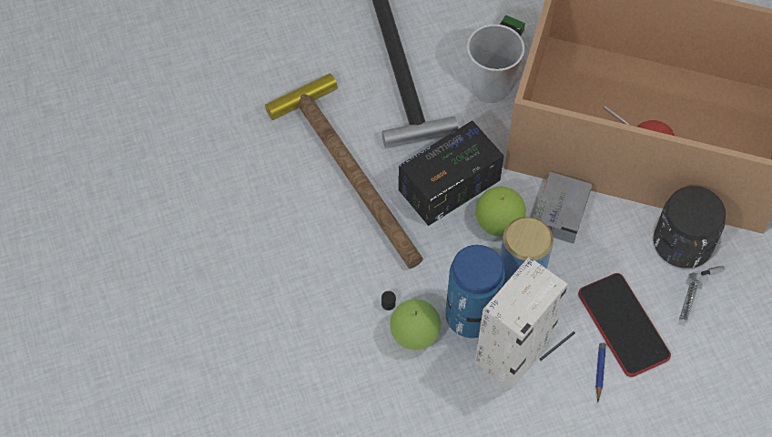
The spot at pixel (665, 239) and the jar at (689, 227) are 0.05 metres apart.
The camera sees the spot at pixel (665, 239) at a depth of 1.81 metres.
The picture puts the jar at (689, 227) at a depth of 1.77 metres.
From the lens, the pencil at (600, 369) is about 1.76 metres away.
The spot at pixel (636, 383) is at a depth of 1.76 metres.
The straight-line distance between the hammer at (407, 89) and the cup at (493, 55) is 0.14 metres.
The cup at (493, 55) lies at roughly 1.98 metres from the camera.
The z-distance from the camera to the hammer at (407, 89) is 1.96 metres.
